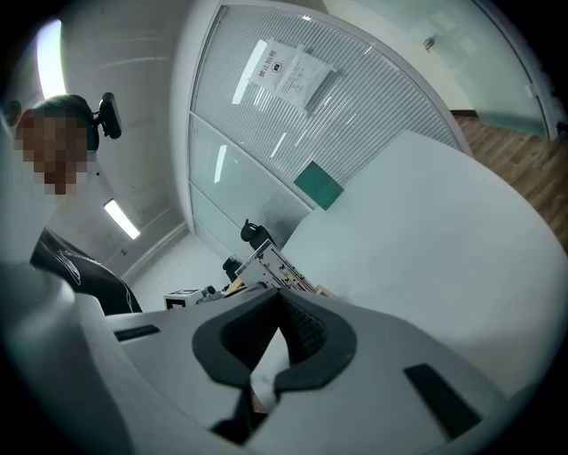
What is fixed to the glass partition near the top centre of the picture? It is a white paper sign with dark printed characters on it.
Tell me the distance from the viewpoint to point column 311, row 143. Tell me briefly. Looks like 811 millimetres.
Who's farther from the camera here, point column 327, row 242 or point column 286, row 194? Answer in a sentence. Point column 286, row 194 is deeper.
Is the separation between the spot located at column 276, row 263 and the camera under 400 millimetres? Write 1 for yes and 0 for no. 1
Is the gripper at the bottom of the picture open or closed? Mostly closed
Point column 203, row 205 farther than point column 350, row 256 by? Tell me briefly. 1887 millimetres behind.
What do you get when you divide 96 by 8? Dividing 96 by 8 gives 12.
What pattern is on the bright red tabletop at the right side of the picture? The tabletop at the right isn't red; it is plain white.
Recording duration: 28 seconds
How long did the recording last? The recording lasted 28 seconds.
